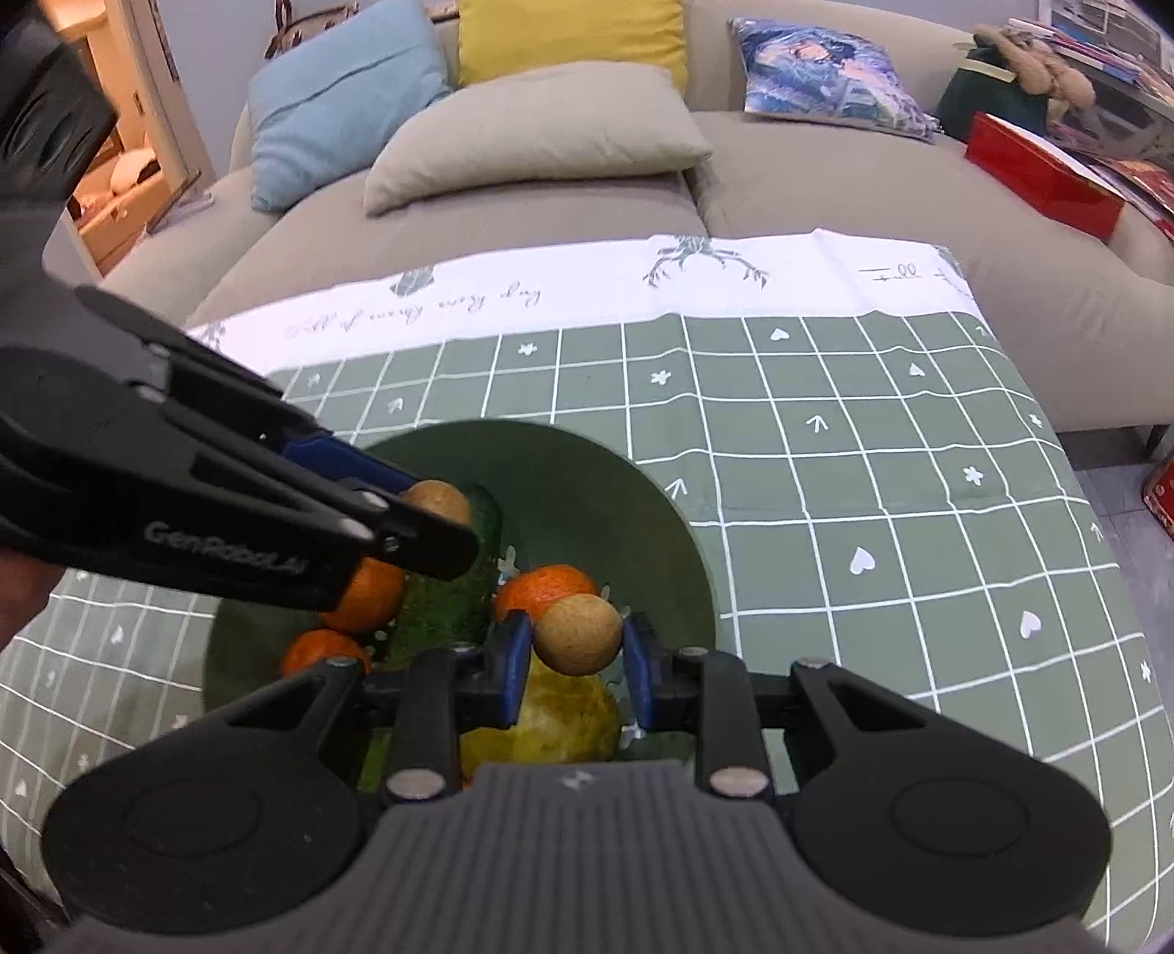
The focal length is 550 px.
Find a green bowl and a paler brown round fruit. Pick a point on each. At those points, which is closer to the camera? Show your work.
Green bowl: at (587, 470), depth ≈ 22.7 cm
Paler brown round fruit: at (578, 632), depth ≈ 14.0 cm
Compare the depths: 14.0 < 22.7
Closer: paler brown round fruit
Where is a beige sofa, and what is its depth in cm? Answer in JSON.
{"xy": [806, 169], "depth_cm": 57.6}
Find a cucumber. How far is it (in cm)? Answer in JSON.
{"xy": [444, 599], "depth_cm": 22.1}
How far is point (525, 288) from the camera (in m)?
0.463
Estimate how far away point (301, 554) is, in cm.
9.4
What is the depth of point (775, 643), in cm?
23.5
